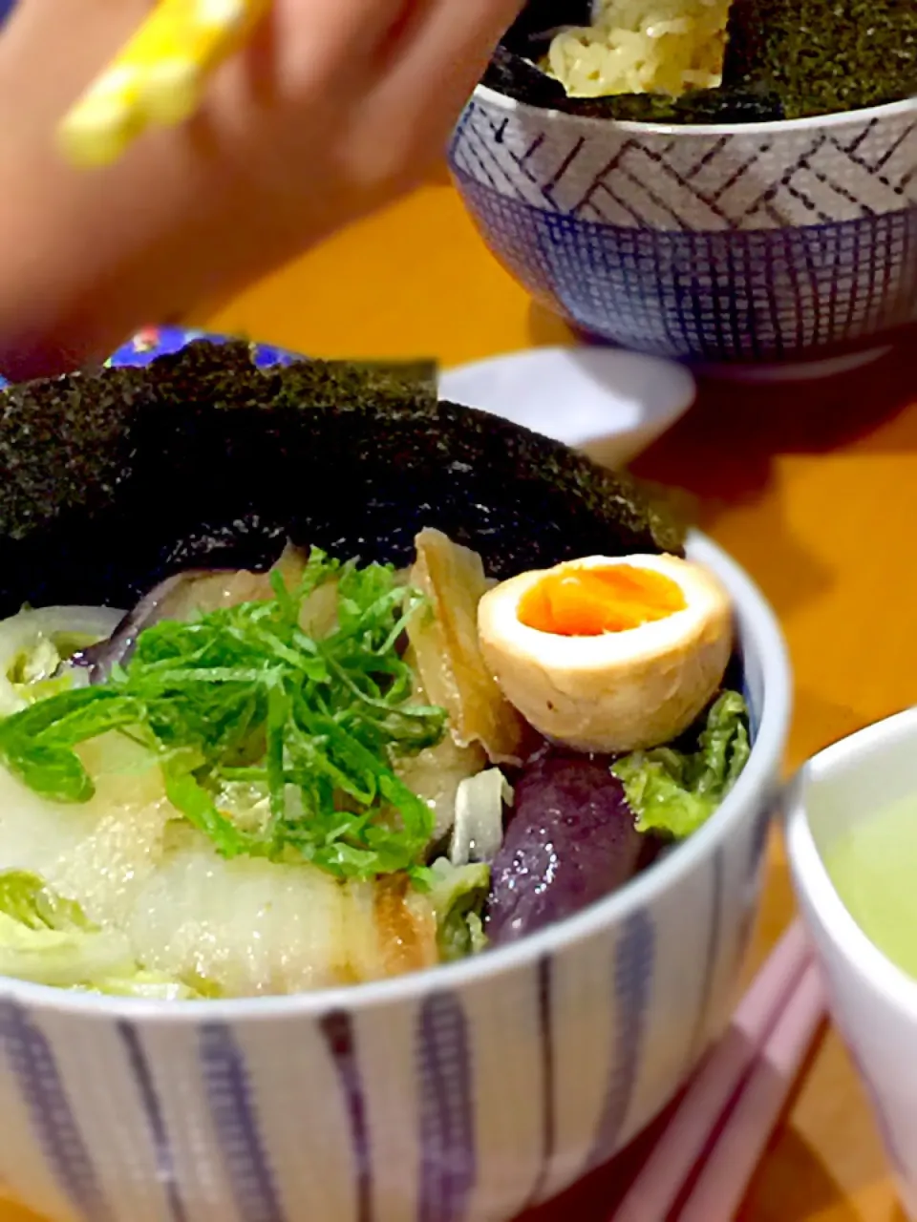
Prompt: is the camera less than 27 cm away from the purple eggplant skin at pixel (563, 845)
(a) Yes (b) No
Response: b

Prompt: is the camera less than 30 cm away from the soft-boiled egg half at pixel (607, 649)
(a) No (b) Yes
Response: a

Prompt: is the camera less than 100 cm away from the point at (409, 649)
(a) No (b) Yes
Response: b

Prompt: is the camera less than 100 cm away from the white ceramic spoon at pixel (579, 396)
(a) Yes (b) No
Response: a

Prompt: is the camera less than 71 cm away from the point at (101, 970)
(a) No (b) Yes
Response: b

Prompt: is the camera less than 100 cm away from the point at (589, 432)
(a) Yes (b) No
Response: a

